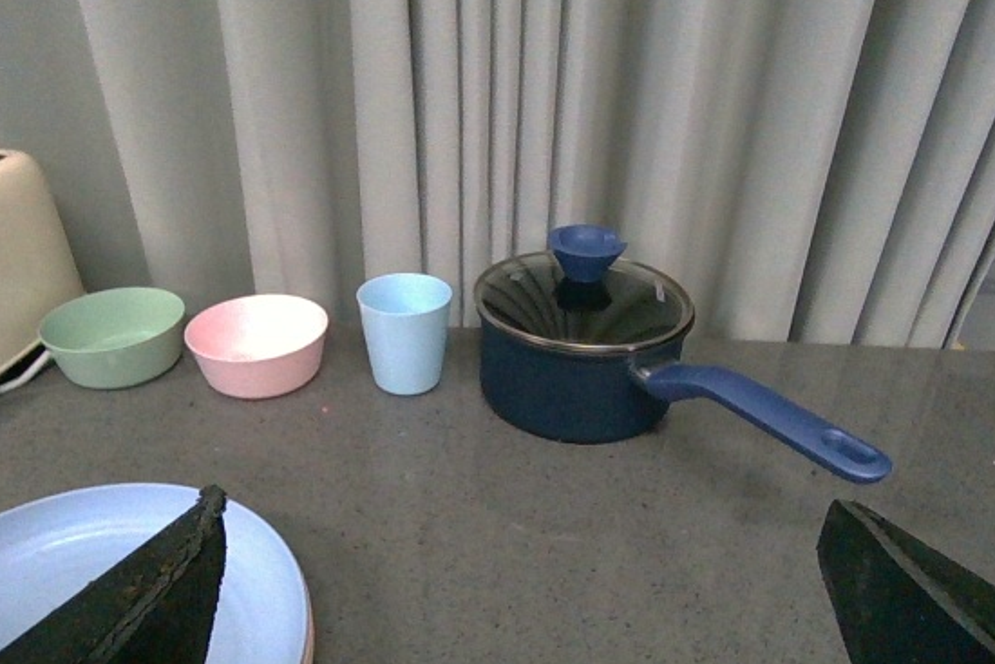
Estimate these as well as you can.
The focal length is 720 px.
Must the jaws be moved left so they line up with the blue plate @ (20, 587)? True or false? true
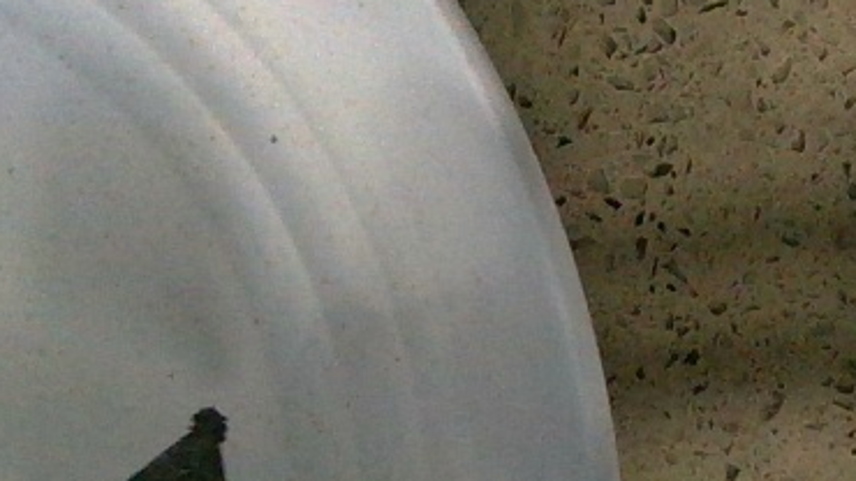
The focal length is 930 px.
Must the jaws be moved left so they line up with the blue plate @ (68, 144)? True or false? true
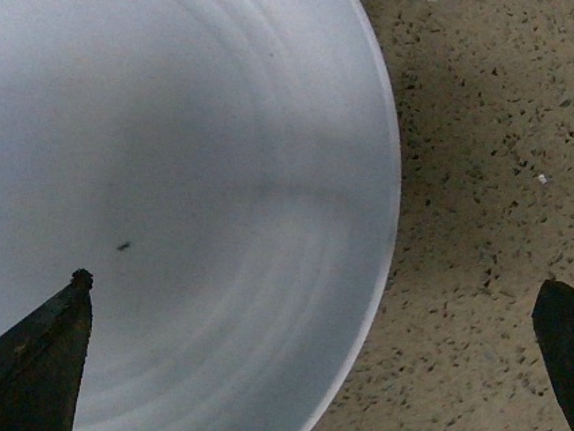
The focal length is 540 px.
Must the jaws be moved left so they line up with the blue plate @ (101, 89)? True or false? true
